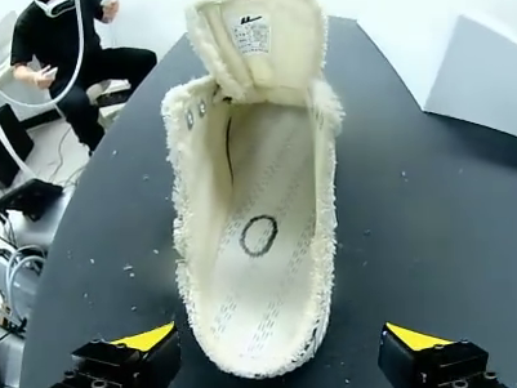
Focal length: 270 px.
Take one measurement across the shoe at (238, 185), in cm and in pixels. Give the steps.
True size ≈ 7.5 cm
Opposite edges: (173, 191), (334, 177)
Size in pixels = √((334 − 173)² + (191 − 177)²) = 162 px
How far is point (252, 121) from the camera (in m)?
0.241
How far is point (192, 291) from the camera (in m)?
0.121
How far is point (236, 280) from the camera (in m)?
0.163
